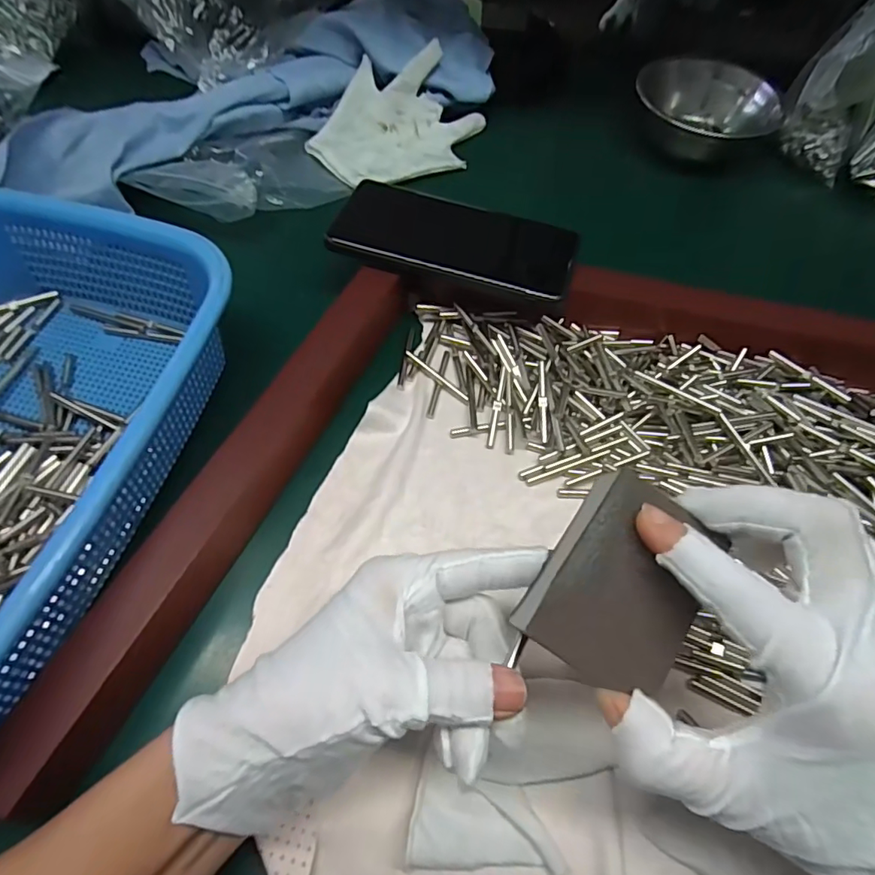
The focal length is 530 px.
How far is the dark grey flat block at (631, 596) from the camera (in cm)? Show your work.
Opposite edges: (633, 471), (510, 666)
Real size ≈ 8.1 cm
Apparent size = √((633 − 510)² + (666 − 471)²) = 231 px
Depth = focal length × real size ÷ apparent size = 530 × 8.1 ÷ 231 = 18.6 cm
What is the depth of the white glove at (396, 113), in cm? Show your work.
Opposite edges: (311, 156), (481, 114)
Real size ≈ 15.4 cm
Apparent size = √((481 − 311)² + (156 − 114)²) = 175 px
Depth = focal length × real size ÷ apparent size = 530 × 15.4 ÷ 175 = 46.6 cm
